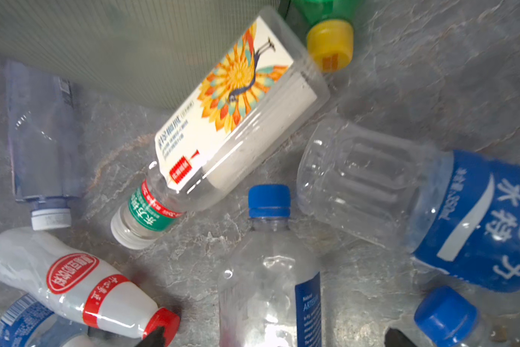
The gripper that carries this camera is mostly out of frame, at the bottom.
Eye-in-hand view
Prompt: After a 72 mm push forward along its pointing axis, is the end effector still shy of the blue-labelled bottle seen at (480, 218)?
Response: no

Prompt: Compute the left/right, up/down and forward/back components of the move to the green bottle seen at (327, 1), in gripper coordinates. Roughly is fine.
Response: 37 mm right, 120 mm up and 140 mm forward

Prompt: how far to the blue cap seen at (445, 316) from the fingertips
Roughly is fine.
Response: approx. 108 mm

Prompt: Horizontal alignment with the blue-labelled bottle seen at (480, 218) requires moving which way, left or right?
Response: right

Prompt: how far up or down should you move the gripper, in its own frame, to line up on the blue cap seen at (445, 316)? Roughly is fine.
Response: 31 mm down

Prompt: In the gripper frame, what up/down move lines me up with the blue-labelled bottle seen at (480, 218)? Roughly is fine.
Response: 28 mm up

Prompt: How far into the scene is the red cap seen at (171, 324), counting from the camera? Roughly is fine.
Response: approx. 234 mm

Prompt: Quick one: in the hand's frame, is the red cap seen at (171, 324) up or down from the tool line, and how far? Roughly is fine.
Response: 114 mm down

